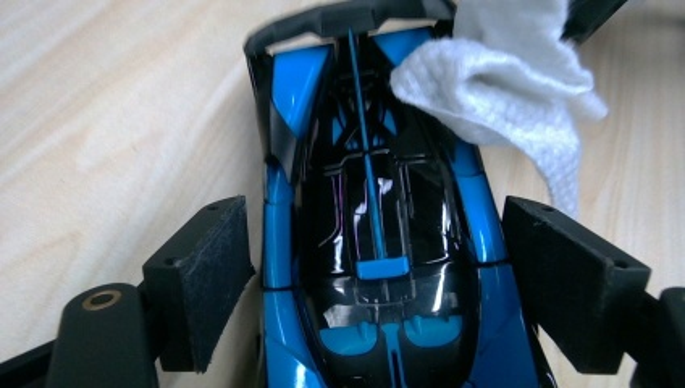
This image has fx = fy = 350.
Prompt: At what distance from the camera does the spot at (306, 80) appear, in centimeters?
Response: 9.7

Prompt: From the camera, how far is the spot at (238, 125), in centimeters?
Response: 13.5

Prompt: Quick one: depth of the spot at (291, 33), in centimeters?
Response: 10.1

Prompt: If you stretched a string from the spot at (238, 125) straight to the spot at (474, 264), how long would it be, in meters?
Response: 0.100

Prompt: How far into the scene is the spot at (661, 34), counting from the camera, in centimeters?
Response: 21.4

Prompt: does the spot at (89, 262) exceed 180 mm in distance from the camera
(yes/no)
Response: No

